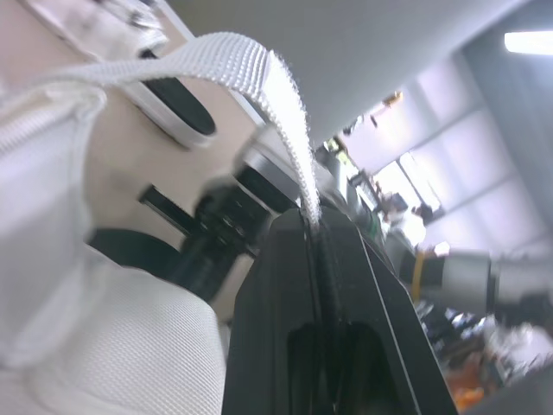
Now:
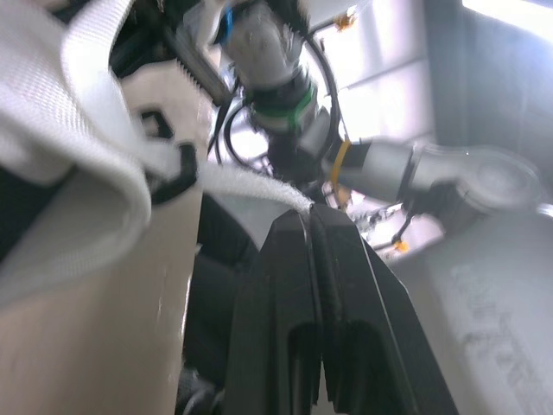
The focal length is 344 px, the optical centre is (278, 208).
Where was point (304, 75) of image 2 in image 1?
[362, 218]
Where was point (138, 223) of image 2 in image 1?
moved
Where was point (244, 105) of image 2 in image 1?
hidden
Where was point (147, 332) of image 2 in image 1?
out of view
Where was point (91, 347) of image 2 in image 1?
out of view
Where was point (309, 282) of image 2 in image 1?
on the gripper
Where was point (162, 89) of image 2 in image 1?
hidden
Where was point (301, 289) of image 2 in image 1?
on the gripper
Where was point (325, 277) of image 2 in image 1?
on the gripper
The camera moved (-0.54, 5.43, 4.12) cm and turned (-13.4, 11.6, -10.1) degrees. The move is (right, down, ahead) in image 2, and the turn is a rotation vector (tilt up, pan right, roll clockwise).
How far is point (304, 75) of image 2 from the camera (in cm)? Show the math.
Same point in image 1: (362, 218)
Lens distortion: small
With the camera's turn undone = (362, 218) rotated by (13.4, -11.6, 10.1) degrees = (296, 146)
Shift in y = 146 - 75 = 71 px
Pixels from centre = 146 - 208 = -62 px
Depth = (focal length * move down - pixels from centre * move ahead) / shift = (344 * 5.43 - (-62) * 4.12) / 71 = (1867.92 - (-255.44)) / 71 = 2123.36 / 71 = 29.9 cm
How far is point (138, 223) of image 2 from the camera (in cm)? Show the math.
Same point in image 1: it moved, so can't triangulate
Depth by eye: about 8.2 cm
